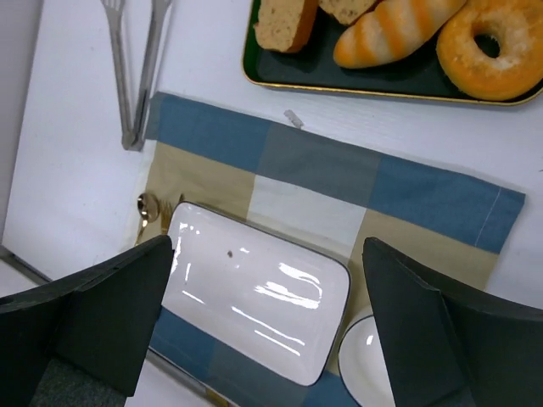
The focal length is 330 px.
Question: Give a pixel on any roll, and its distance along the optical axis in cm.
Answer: <399, 35>, 31.0cm

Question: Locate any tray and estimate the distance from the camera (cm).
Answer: <316, 64>, 39.2cm

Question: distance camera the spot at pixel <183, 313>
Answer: about 44.3cm

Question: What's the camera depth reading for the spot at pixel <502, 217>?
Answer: about 30.8cm

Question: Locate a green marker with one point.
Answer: not in frame

